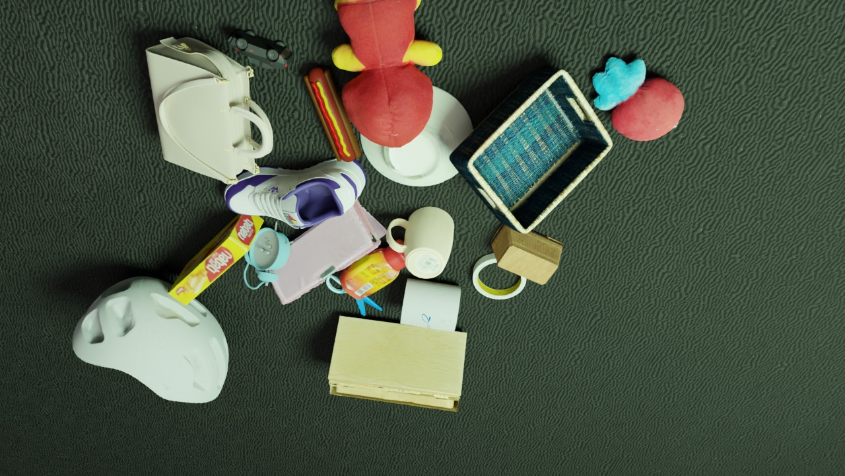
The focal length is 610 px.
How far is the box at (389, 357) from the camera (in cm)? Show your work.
Endpoints: (332, 354), (463, 372)
Actual span ≈ 25.7 cm
Span in the image = √((463 - 332)² + (372 - 354)²) = 132 px
Distance = focal length · actual span / span in the image = 610 · 25.7 / 132 = 118.8 cm
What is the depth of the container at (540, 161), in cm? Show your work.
Endpoints: (482, 202), (586, 99)
Actual span ≈ 20.4 cm
Span in the image = √((586 - 482)² + (202 - 99)²) = 146 px
Distance = focal length · actual span / span in the image = 610 · 20.4 / 146 = 85.2 cm
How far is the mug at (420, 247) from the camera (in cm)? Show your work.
Endpoints: (423, 207), (423, 279)
Actual span ≈ 11.8 cm
Span in the image = 279 - 207 = 72 px
Distance = focal length · actual span / span in the image = 610 · 11.8 / 72 = 100.0 cm
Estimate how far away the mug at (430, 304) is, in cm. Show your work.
Endpoints: (403, 300), (459, 309)
Actual span ≈ 10.4 cm
Span in the image = √((459 - 403)² + (309 - 300)²) = 57 px
Distance = focal length · actual span / span in the image = 610 · 10.4 / 57 = 111.3 cm
